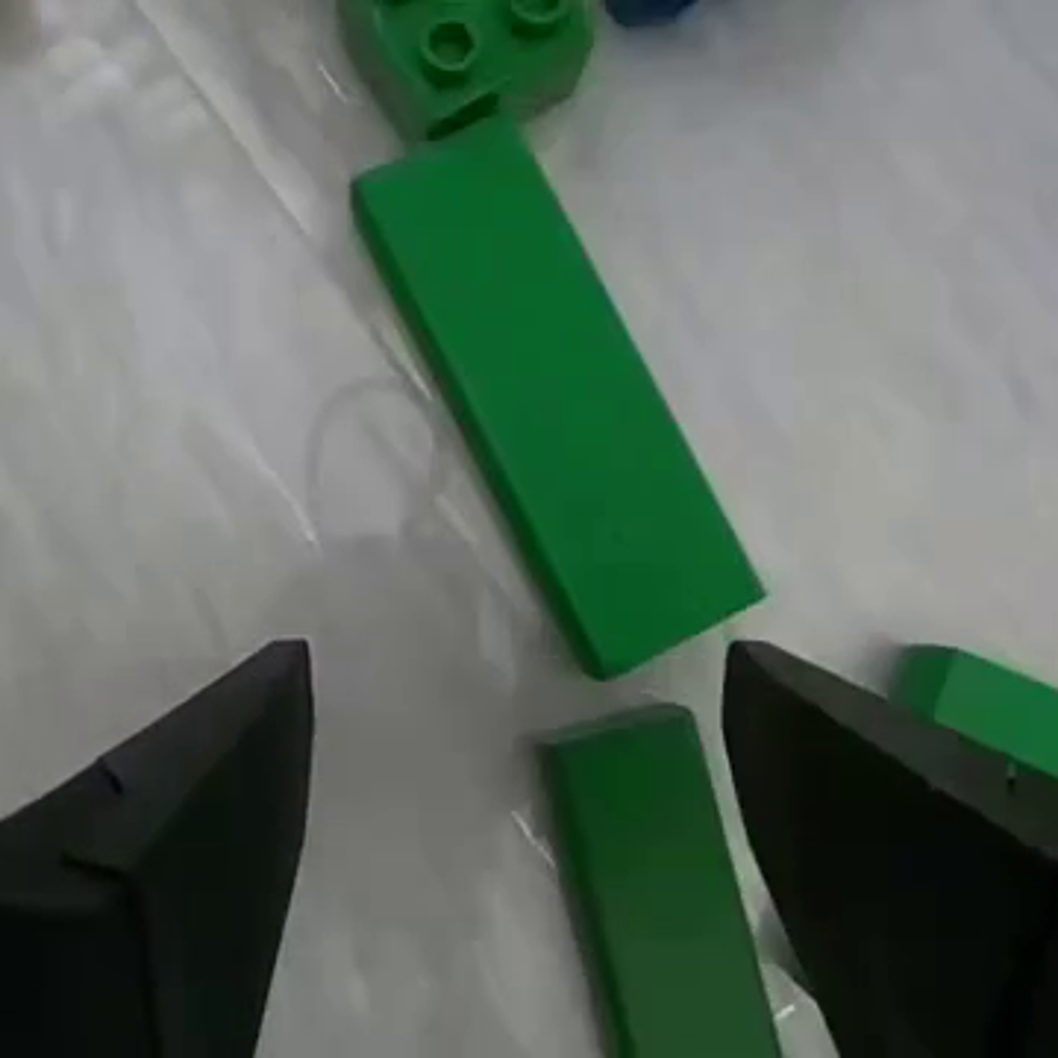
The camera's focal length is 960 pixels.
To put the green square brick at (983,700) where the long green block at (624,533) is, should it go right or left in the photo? Left
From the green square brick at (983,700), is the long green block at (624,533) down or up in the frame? Up
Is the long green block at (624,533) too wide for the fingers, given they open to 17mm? Yes
